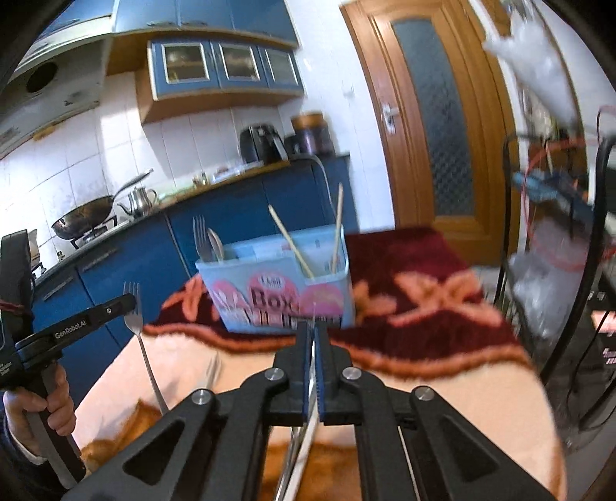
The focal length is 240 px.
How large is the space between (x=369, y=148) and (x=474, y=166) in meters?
0.690

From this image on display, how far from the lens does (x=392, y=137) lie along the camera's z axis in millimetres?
1171

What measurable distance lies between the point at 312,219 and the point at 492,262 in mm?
1171

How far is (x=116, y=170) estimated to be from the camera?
0.849 m

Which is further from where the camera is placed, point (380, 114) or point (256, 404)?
point (380, 114)

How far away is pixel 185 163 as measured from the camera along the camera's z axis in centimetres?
116.1

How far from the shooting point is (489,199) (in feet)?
3.360

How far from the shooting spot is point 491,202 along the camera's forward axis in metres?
1.022

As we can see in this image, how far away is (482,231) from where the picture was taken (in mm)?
1132

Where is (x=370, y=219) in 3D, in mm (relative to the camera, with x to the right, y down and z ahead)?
(448, -352, 1647)

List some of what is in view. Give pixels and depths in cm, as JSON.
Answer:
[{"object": "fork", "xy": [200, 237], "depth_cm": 30.6}, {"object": "thin metal utensil", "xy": [304, 443], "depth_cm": 15.0}]

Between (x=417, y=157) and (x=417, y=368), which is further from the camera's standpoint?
(x=417, y=157)

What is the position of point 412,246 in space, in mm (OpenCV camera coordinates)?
(198, -40, 420)

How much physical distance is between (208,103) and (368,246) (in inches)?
50.81

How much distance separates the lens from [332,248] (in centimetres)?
29.6

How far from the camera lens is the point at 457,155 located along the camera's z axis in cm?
102.9

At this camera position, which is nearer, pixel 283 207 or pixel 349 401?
pixel 349 401

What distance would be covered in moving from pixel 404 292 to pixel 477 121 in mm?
1269
